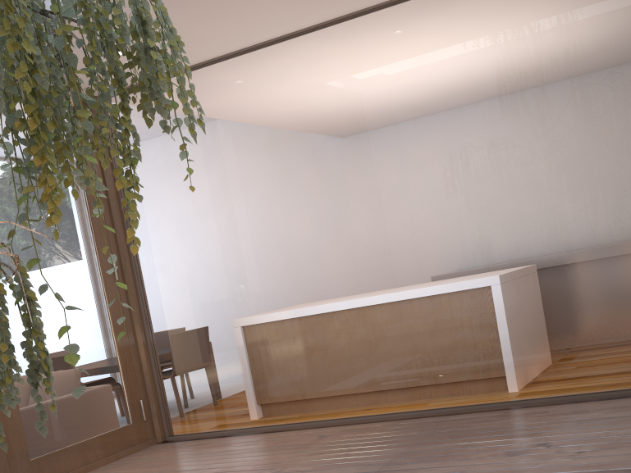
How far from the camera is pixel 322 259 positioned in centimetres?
451

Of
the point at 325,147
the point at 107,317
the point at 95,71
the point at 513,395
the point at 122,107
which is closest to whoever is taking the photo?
the point at 95,71

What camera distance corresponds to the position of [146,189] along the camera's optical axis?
5286 millimetres

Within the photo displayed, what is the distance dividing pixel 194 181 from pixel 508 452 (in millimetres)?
2960

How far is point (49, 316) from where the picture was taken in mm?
4884

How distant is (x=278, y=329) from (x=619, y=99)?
2.59 meters

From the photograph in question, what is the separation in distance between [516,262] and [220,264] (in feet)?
6.84

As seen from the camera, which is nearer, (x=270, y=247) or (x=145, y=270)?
(x=270, y=247)

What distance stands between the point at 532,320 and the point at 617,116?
3.97 feet

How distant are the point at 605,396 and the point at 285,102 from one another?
2690 mm

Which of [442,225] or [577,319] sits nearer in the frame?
[577,319]

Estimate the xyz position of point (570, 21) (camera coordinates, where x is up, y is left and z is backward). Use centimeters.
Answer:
(116, -131, -356)

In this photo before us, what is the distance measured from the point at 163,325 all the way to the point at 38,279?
32.2 inches

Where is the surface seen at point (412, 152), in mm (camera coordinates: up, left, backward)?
(502, -550, -4124)

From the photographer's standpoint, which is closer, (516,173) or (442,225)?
(516,173)

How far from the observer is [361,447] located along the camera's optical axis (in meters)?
3.74

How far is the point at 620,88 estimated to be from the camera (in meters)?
3.41

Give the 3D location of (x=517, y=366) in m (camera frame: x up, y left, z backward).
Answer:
(-0.74, -1.14, -3.80)

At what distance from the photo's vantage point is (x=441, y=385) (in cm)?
408

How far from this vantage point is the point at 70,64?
5.19ft

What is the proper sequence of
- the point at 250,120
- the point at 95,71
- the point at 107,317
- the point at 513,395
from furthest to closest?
the point at 107,317, the point at 250,120, the point at 513,395, the point at 95,71

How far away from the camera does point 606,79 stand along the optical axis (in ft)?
11.3

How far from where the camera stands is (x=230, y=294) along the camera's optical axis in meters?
4.94
